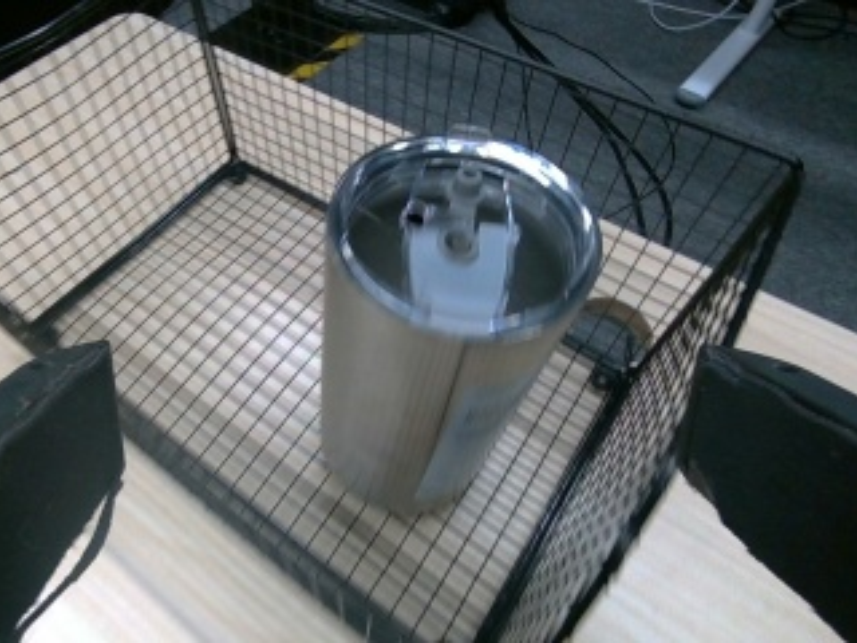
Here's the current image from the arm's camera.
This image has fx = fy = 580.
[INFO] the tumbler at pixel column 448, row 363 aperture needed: 8.5 cm
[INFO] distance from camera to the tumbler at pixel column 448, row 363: 17.9 cm
